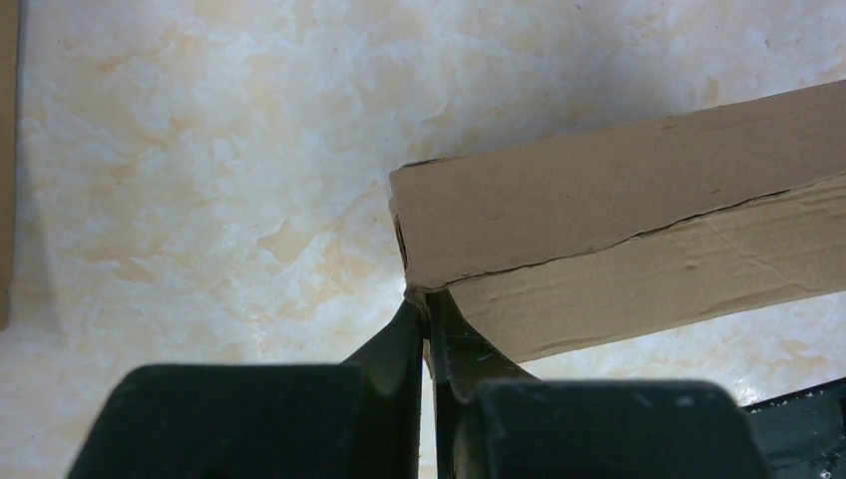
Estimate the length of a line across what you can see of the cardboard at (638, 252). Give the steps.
Physical size ≈ 8.8 cm
Edges: (614, 128), (654, 332)
Size in pixels = √((654 - 614)² + (332 - 128)²) = 208 px
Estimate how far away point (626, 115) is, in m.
0.333
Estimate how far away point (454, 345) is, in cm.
9.3
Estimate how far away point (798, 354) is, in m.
0.379
